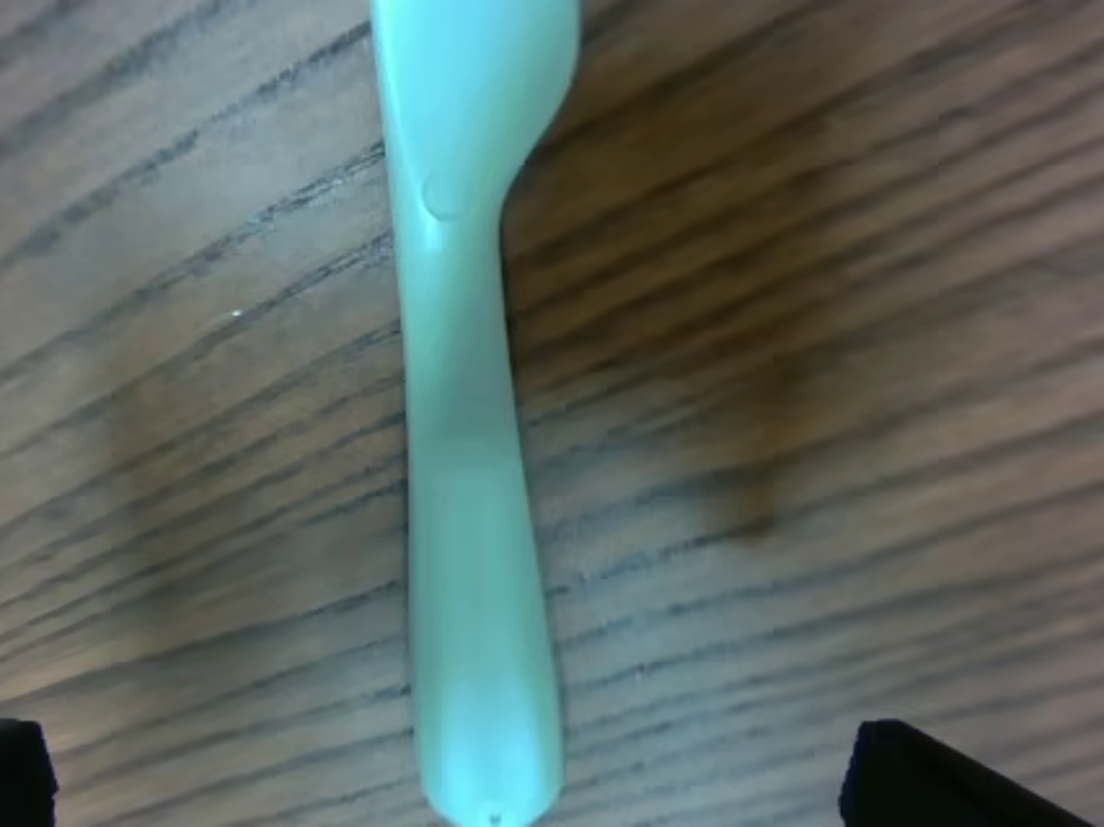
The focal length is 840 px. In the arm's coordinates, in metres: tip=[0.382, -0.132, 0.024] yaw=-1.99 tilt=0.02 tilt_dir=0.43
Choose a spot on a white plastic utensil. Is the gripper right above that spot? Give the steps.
White plastic utensil: pixel (479, 55)
Going straight down, the gripper lands at: (437, 639)
Error right in the picture ≈ 0.004 m
Error up in the picture ≈ 0.074 m
Picture right, in the arm's axes = (cos(yaw), sin(yaw)) = (cos(-1.99), sin(-1.99)) = (-0.407, -0.913)
Picture up, in the arm's axes = (-sin(yaw), cos(yaw)) = (0.913, -0.407)
Move = error right * picture right + error up * picture up = 0.004 * (-0.407, -0.913) + 0.074 * (0.913, -0.407) = (0.066, -0.034) m
Target = tip + move = (0.382, -0.132) + (0.066, -0.034) = (0.448, -0.166) m
Length of the move = sqrt(0.066^2 + (-0.034)^2) = 0.074 m
Lined up (within 0.02 m)? 0.074 >= 0.02, so no
